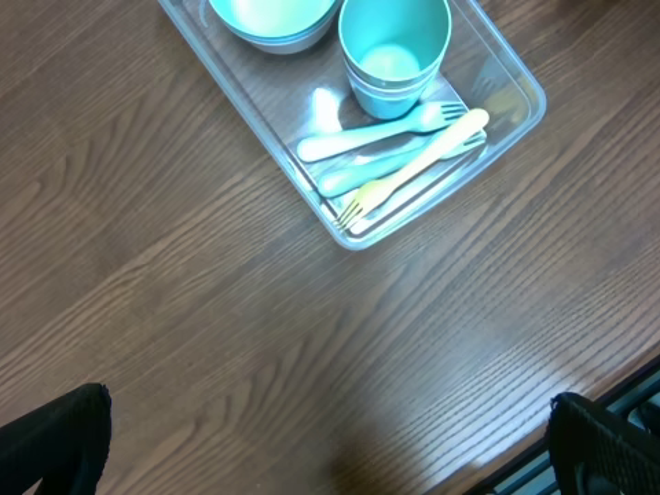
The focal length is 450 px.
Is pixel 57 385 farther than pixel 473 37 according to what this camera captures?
Yes

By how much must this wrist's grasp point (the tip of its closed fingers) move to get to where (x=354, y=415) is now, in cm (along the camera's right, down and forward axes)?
(2.3, 12.6, 32.7)

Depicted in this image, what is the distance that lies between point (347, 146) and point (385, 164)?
0.040 meters

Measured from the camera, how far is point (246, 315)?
430 millimetres

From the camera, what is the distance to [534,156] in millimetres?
414

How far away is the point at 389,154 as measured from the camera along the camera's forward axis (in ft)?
1.387

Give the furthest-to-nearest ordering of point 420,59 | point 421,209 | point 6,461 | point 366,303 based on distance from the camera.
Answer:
point 366,303 > point 420,59 > point 421,209 > point 6,461

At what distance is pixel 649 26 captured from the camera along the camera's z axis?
408mm

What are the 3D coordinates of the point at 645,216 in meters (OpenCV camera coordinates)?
(0.291, -0.028, 0.407)

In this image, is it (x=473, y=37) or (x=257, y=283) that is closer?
(x=473, y=37)

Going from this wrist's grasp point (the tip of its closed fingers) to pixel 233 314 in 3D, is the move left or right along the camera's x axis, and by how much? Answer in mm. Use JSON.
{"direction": "left", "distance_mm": 93}

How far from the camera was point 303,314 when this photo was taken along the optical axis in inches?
16.78

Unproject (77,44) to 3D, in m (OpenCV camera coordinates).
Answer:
(-0.251, -0.202, 0.442)

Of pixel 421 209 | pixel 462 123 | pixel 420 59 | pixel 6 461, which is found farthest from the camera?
pixel 462 123

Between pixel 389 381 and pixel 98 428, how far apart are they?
1.171 feet

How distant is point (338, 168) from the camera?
0.425 metres

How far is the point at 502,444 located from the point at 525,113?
296 mm

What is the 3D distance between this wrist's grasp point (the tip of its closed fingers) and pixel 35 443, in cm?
5.3

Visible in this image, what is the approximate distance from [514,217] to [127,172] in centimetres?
37.5

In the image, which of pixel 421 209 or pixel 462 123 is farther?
pixel 462 123

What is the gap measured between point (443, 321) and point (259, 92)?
27.9 cm

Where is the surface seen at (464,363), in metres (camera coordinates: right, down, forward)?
(0.125, 0.109, 0.416)

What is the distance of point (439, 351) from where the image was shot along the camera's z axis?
1.371 ft

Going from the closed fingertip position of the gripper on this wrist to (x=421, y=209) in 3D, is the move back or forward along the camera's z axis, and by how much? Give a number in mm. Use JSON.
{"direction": "forward", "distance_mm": 231}

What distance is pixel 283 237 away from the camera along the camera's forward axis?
428mm

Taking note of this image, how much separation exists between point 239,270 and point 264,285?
2.8cm

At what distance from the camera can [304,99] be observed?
42.7 centimetres
